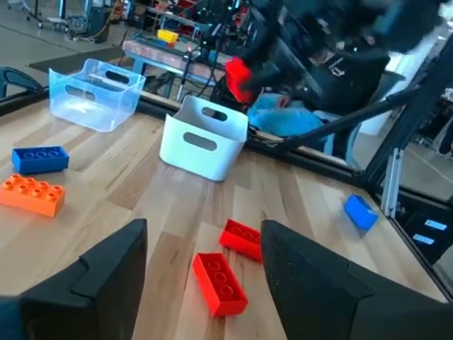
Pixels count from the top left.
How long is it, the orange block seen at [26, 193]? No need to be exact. 0.07 m
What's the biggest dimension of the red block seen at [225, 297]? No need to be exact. 0.07 m
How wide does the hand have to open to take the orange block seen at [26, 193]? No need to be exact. 0.04 m
